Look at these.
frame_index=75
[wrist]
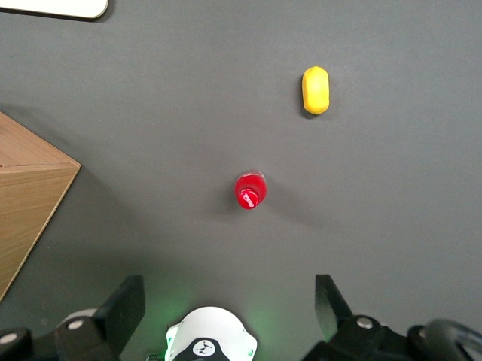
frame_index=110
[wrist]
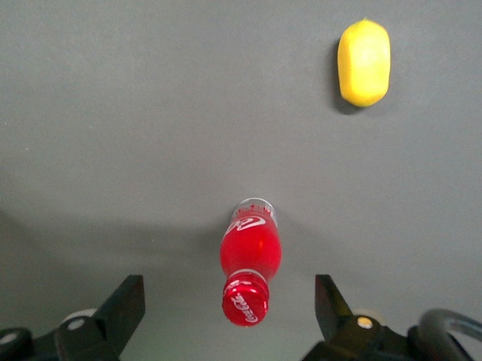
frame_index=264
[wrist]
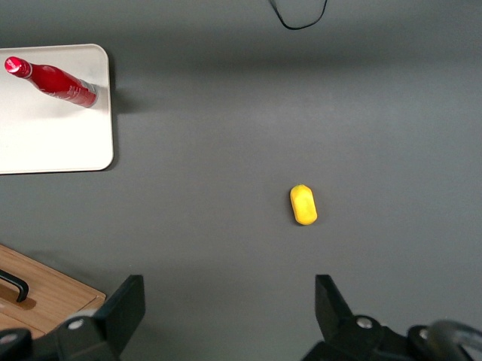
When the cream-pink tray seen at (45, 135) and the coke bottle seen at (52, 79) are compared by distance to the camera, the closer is the coke bottle.
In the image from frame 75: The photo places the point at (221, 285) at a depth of 60cm.
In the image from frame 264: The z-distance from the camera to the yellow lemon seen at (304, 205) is 57cm.
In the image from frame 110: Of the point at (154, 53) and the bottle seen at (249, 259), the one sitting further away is the point at (154, 53).
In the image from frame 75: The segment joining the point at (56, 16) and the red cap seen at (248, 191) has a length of 51cm.
